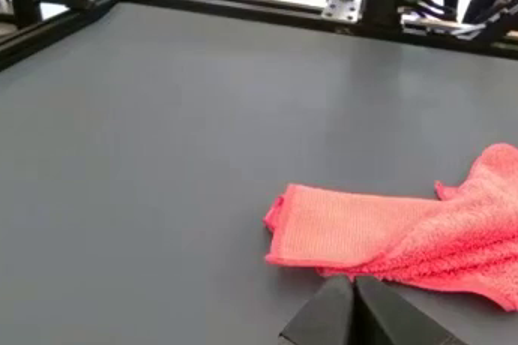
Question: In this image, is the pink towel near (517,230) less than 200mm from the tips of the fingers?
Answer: No.

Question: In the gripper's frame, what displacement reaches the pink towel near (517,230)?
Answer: Right: 127mm, down: 62mm and forward: 198mm.

